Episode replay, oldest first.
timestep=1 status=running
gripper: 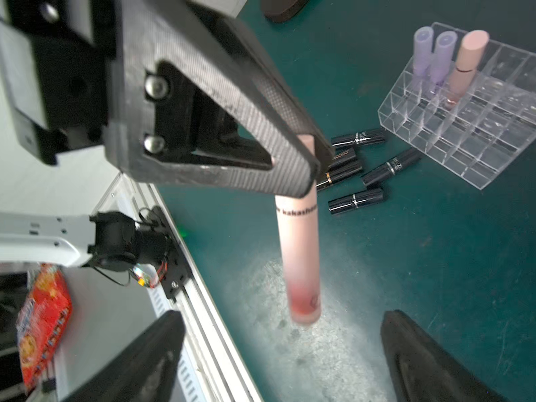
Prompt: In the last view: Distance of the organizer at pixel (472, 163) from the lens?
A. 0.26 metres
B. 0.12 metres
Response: A

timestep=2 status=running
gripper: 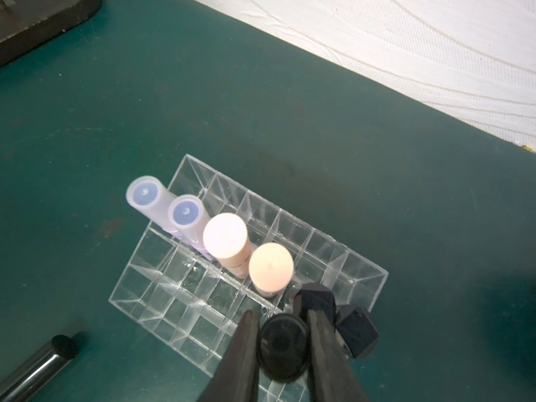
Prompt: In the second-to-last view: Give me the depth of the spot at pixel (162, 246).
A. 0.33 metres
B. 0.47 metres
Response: B

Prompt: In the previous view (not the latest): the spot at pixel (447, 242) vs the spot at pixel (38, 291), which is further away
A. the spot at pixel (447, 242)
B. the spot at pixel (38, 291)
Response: B

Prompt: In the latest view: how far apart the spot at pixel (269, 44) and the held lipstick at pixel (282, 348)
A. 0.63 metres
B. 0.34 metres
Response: B

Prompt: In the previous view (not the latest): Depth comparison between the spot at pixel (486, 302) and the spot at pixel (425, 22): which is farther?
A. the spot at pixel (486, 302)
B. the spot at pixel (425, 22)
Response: B

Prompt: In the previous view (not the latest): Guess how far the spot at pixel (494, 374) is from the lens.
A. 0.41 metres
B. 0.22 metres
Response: B

